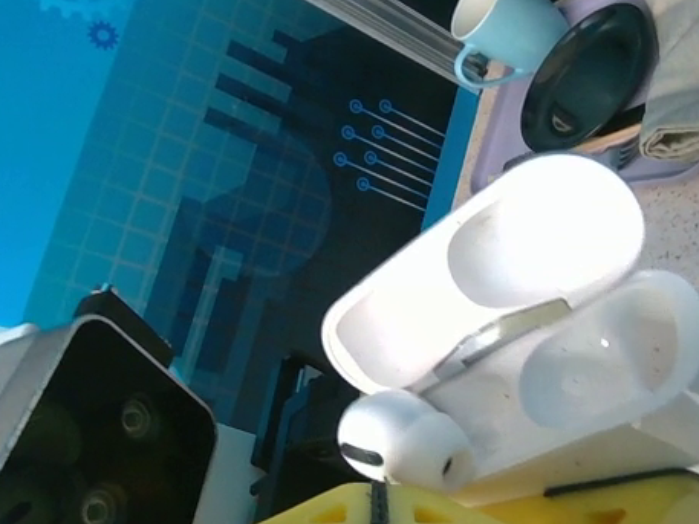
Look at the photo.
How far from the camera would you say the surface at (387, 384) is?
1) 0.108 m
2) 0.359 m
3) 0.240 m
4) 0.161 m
1
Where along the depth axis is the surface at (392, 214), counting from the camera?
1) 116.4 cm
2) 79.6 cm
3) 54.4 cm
2
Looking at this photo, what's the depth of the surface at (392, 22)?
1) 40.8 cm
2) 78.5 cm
2
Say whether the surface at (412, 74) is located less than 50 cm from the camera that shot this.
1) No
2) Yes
1
